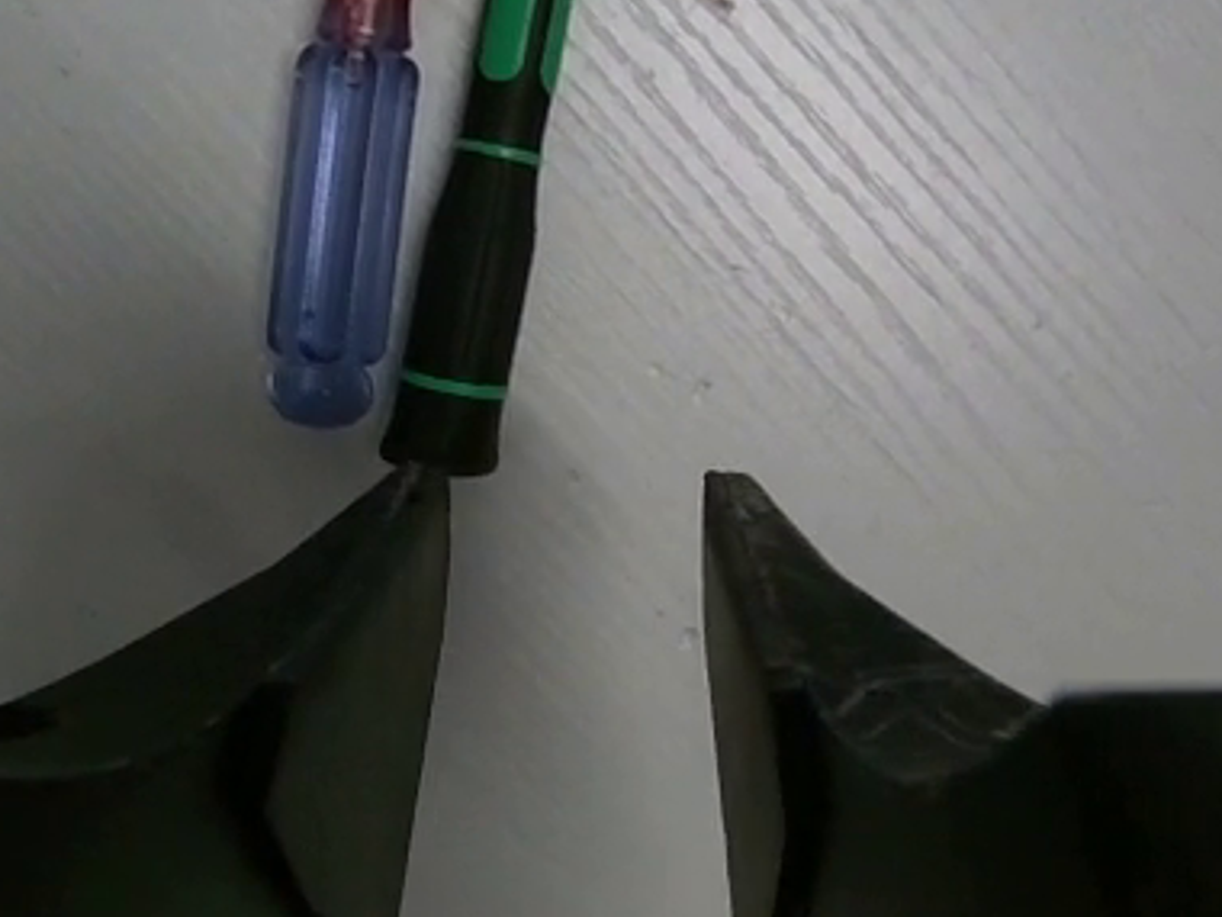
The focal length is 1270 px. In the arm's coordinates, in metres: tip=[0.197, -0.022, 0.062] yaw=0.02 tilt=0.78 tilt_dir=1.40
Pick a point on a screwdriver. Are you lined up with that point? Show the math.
Screwdriver: pixel (451, 390)
Going straight down, the gripper lands at: (521, 422)
Gap right in the image ≈ -0.012 m
Gap up in the image ≈ 0.007 m
Image right, in the arm's axes = (cos(yaw), sin(yaw)) = (cos(0.02), sin(0.02)) = (1.000, 0.020)
Image up, in the arm's axes = (-sin(yaw), cos(yaw)) = (-0.020, 1.000)
Move = gap right · image right + gap up · image up = -0.012 · (1.000, 0.020) + 0.007 · (-0.020, 1.000) = (-0.012, 0.007) m
Target = tip + move = (0.197, -0.022) + (-0.012, 0.007) = (0.185, -0.015) m
Distance to move = √((-0.012)² + 0.007²) = 0.014 m
Lined up (within 0.02 m)? 0.014 < 0.02, so yes
